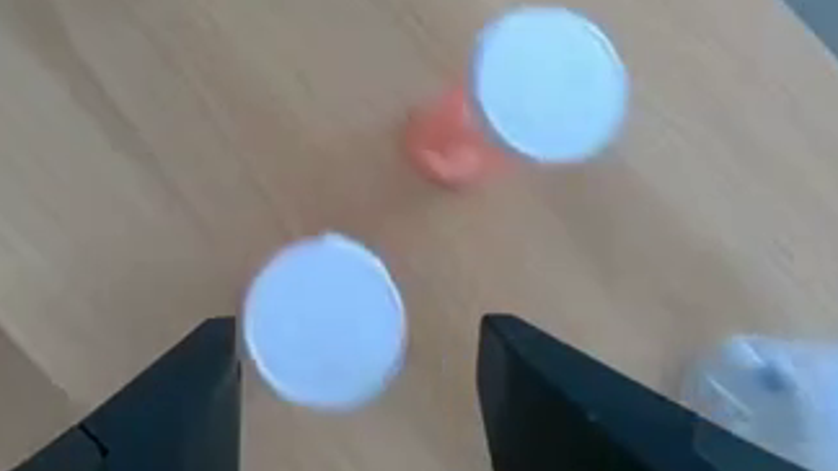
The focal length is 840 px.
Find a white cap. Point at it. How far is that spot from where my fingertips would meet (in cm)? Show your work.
Where the fingertips would meet: pixel (376, 351), depth ≈ 10.9 cm
White cap: pixel (549, 73), depth ≈ 14.0 cm
Forward = object depth - fingertip depth = 14.0 - 10.9 = 3.1 cm
Right of the fingertips ≈ 3.2 cm
Down from the fingertips ≈ -4.1 cm
Straight-line distance = sqrt(forward^2 + right^2 + down^2) = sqrt(3.1^2 + 3.2^2 + (-4.1)^2) = 6.1 cm
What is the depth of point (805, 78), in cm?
21.2
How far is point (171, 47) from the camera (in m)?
0.20
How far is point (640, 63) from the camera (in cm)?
20.8
